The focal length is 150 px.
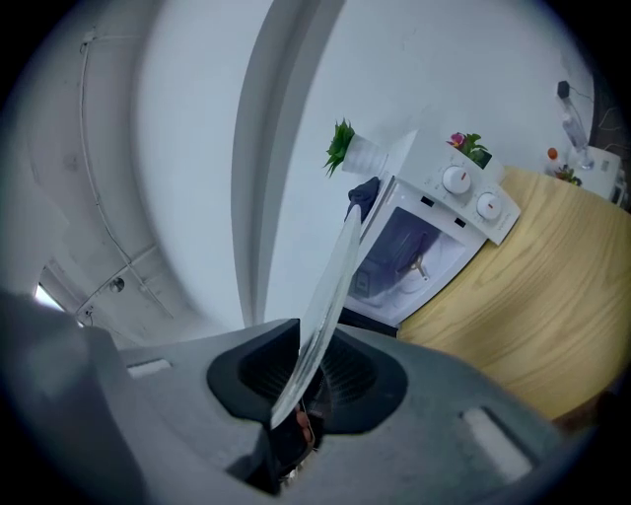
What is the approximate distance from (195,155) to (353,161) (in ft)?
2.201

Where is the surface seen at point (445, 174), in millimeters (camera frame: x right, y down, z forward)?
(175, -103, 148)

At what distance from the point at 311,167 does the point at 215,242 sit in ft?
2.173

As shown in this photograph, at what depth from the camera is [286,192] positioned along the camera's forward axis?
625 millimetres

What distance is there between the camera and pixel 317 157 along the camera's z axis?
0.499 metres

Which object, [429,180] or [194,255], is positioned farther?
[194,255]

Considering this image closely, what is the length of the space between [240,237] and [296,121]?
0.596 m

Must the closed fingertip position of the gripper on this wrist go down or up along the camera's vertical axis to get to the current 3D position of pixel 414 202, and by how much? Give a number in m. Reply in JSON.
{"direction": "up", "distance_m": 0.133}

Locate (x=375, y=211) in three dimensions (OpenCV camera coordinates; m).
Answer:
(0.106, -0.069, 0.246)

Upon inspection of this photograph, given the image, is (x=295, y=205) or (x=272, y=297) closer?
(x=295, y=205)

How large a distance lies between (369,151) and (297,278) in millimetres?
767

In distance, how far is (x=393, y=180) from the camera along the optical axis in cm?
20.6

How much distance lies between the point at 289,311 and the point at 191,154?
1221 mm

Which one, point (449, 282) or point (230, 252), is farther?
point (230, 252)

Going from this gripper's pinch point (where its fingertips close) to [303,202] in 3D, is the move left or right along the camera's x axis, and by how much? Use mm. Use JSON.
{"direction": "left", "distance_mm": 42}

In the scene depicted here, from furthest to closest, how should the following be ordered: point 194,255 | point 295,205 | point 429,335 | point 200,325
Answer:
point 200,325, point 194,255, point 295,205, point 429,335

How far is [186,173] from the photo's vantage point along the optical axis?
0.561 m

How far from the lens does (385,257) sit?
22.89 inches

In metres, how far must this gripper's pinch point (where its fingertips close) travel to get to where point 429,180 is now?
0.230

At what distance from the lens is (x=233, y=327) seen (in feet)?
5.851

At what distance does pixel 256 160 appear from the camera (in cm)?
57.2

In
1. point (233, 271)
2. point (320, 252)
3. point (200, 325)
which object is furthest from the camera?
point (200, 325)

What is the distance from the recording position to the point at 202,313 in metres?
2.289

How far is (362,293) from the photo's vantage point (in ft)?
1.578

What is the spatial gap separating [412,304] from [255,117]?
2.627 feet

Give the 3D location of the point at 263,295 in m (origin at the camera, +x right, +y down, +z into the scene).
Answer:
(-0.429, 0.380, 1.198)

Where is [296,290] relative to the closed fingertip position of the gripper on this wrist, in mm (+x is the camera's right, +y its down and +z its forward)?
(-116, 217, 877)
